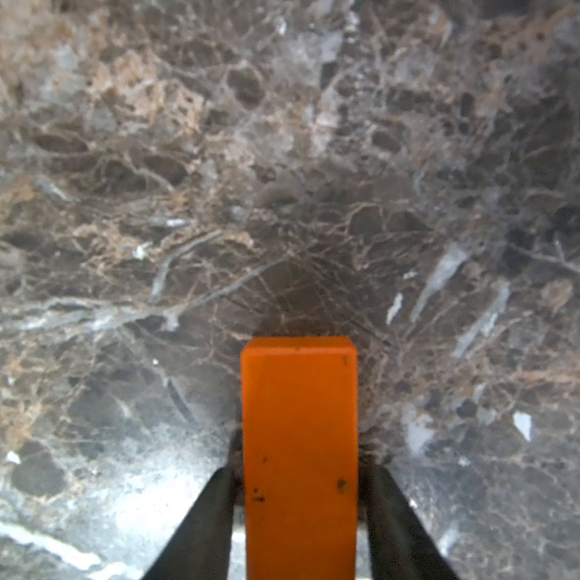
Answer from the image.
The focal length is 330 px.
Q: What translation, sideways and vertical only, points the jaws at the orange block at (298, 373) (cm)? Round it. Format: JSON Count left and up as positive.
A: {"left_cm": 0, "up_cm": 4}
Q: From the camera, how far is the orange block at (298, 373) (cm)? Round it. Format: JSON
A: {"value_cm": 8}
